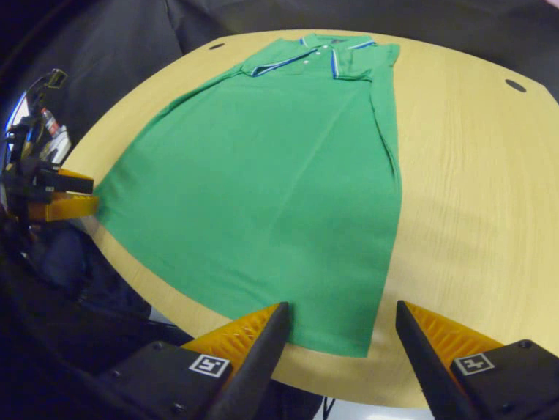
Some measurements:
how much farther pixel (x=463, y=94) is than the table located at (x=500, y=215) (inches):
3.6
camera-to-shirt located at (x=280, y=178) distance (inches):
8.6
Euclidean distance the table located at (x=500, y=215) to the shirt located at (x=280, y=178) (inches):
8.4
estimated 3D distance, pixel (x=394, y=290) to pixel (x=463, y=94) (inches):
13.5
